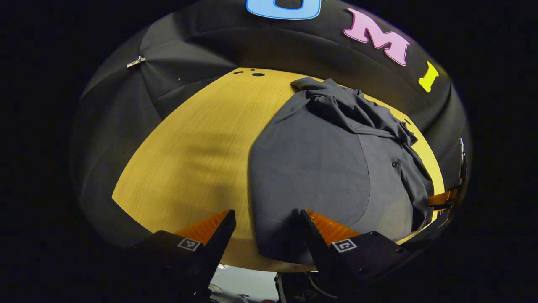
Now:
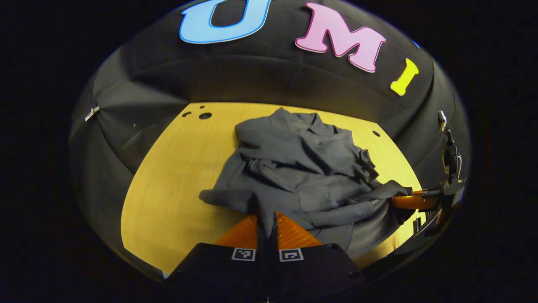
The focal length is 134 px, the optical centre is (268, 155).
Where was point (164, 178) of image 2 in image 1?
[217, 107]
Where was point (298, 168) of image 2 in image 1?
[353, 117]
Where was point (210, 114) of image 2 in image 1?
[262, 74]
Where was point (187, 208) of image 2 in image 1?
[245, 130]
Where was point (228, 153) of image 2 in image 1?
[288, 98]
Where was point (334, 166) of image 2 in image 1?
[385, 120]
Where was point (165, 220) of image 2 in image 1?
[209, 141]
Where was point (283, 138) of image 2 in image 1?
[340, 91]
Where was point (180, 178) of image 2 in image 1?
[238, 107]
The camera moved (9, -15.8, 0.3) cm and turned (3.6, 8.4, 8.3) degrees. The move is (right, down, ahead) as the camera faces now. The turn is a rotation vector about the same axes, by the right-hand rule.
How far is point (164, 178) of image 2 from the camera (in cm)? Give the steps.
In image 1: (217, 107)
Lens distortion: too large to triangulate
Depth ~ 27.0 cm
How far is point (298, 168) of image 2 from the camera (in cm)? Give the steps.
In image 1: (353, 117)
Lens distortion: too large to triangulate
Depth ~ 31.5 cm
